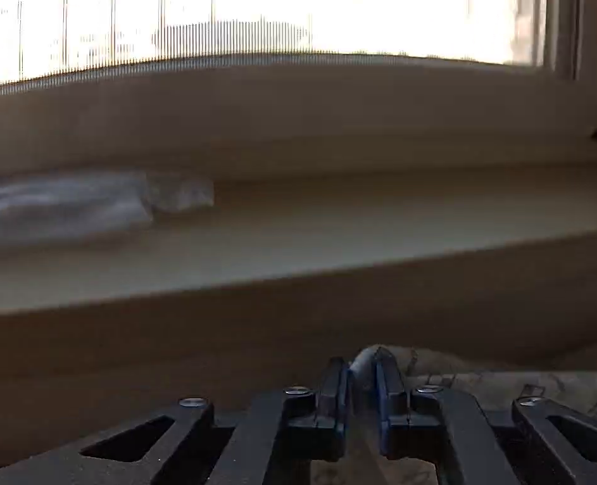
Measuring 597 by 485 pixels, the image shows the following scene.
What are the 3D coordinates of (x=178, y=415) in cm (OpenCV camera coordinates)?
(-2.4, 3.3, 8.8)

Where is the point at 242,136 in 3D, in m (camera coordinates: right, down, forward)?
(-0.035, -0.064, 0.286)

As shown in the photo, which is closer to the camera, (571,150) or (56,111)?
(56,111)

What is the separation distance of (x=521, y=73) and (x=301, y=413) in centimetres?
32.3

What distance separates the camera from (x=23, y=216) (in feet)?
0.64

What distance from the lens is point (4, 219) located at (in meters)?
0.19

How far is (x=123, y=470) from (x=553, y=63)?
0.39m

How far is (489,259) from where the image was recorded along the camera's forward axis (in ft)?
0.65

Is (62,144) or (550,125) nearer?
(62,144)

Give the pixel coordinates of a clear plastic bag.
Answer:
(54, 205)

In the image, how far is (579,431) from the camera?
0.07 metres

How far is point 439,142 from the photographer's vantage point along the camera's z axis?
0.32m

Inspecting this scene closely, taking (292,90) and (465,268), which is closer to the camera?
(465,268)

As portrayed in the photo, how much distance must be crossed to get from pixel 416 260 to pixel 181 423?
0.13m

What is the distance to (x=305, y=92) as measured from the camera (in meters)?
0.29

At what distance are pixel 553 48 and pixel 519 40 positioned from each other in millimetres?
29

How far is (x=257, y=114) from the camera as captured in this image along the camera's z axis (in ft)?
0.93

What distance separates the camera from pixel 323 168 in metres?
0.30
